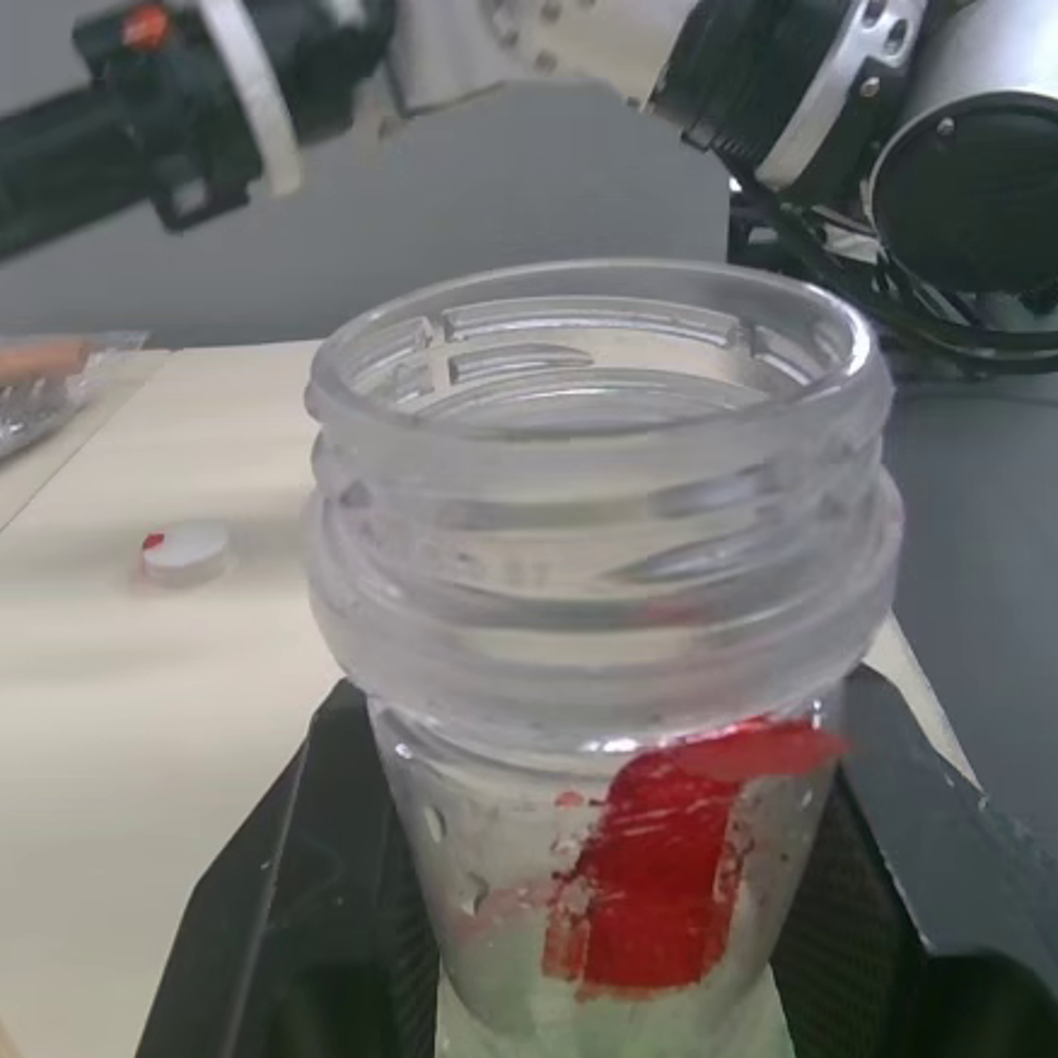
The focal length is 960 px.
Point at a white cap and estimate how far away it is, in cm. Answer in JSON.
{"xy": [189, 554], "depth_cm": 40.0}
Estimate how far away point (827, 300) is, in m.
0.068
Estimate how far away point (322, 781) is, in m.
0.066
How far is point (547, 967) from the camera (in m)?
0.065
